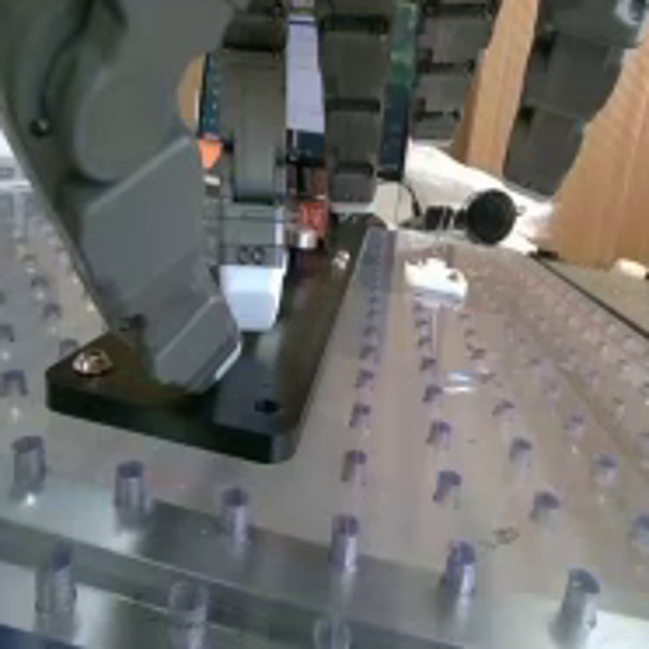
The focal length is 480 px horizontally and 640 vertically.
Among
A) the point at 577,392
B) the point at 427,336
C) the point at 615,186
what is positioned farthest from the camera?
the point at 615,186

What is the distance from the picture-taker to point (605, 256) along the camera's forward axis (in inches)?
104.40

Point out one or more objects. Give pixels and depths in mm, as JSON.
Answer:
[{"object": "screw", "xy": [92, 361], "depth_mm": 134}]

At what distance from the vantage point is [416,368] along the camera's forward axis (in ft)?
0.62

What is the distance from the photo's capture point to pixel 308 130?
117.8cm

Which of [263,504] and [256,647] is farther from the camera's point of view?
[263,504]

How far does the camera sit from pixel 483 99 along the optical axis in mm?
2545

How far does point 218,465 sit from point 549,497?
0.08 meters

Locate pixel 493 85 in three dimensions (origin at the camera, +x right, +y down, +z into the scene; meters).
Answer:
(0.908, -0.967, 2.526)

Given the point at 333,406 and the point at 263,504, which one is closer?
the point at 263,504

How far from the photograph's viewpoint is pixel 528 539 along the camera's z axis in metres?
0.11

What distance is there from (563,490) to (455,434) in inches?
1.26

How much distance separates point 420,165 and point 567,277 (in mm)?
794

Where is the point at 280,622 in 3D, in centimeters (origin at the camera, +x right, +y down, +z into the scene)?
(-0.8, 3.9, 8.4)

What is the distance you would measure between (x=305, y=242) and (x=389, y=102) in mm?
948

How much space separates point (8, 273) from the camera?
216 millimetres

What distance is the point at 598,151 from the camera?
2555 millimetres

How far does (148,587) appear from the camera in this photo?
0.09 metres
